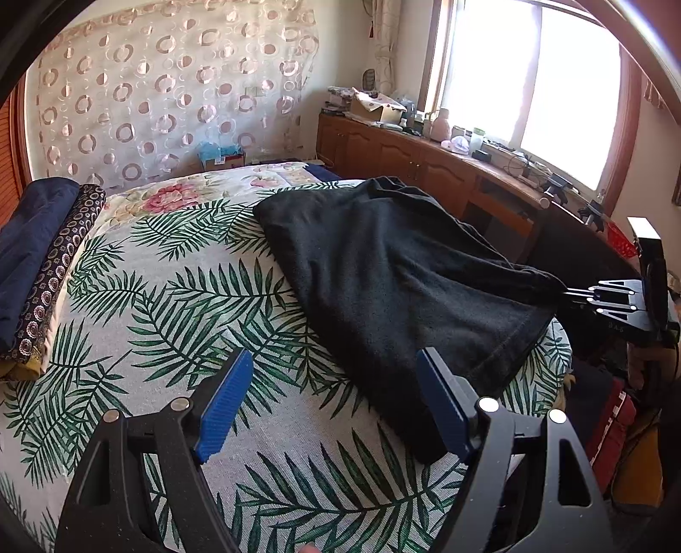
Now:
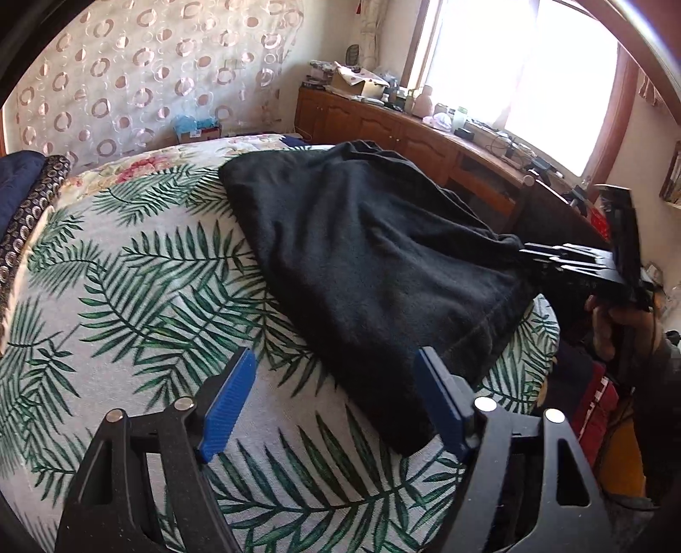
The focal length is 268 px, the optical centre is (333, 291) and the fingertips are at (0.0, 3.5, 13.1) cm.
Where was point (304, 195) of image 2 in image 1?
[335, 234]
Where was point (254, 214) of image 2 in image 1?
[292, 255]
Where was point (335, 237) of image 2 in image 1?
[366, 275]
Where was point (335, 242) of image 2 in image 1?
[366, 280]
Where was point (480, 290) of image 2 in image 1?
[497, 320]
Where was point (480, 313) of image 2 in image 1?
[495, 341]
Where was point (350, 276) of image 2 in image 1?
[381, 313]
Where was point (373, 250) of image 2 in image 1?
[400, 288]
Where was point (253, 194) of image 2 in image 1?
[290, 235]
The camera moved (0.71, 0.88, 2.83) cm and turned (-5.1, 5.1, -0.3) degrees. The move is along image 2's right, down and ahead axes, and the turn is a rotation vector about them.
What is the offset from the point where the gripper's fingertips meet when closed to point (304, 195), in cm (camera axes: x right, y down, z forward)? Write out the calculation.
Same point in image 1: (335, 234)
Lens distortion: too large to triangulate
Depth by eye: about 23.6 cm
Right of the camera: about -2.7 cm
Down from the camera: about -8.8 cm
Offset = (right, down, depth) - fingertips = (-2.7, -8.8, 23.6) - (0.0, 3.5, 13.1) = (-2.7, -12.3, 10.5) cm
Is that point where the fingertips would close? no
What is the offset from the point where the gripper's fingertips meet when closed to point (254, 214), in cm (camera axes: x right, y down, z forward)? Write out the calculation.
Same point in image 1: (292, 255)
Lens distortion: too large to triangulate
Depth by eye: about 21.4 cm
Right of the camera: about -6.7 cm
Down from the camera: about -6.5 cm
Offset = (right, down, depth) - fingertips = (-6.7, -6.5, 21.4) - (0.0, 3.5, 13.1) = (-6.7, -10.0, 8.3) cm
Is that point where the fingertips would close? no
